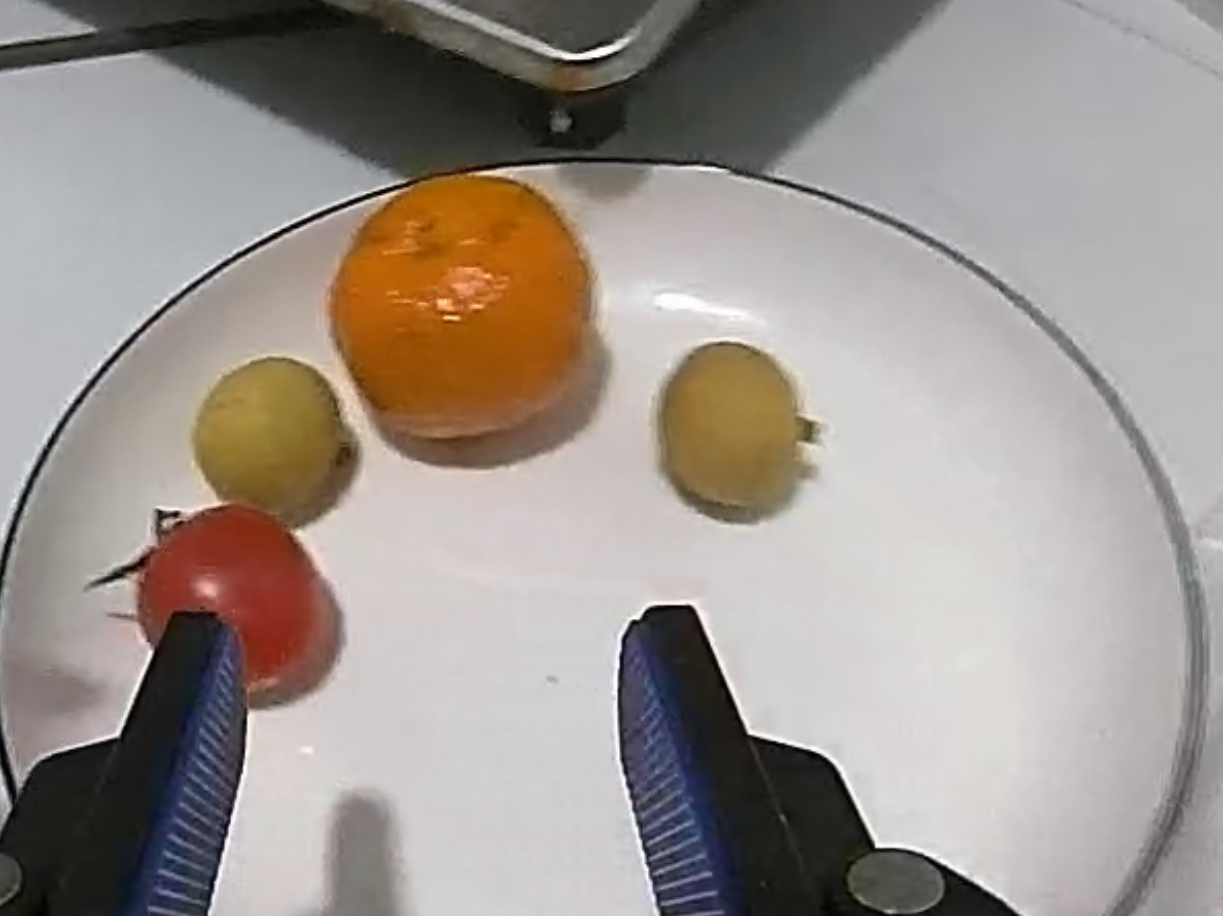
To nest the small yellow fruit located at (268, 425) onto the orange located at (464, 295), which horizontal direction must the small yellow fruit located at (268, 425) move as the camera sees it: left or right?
right
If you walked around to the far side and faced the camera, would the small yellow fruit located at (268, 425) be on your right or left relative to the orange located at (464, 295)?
right
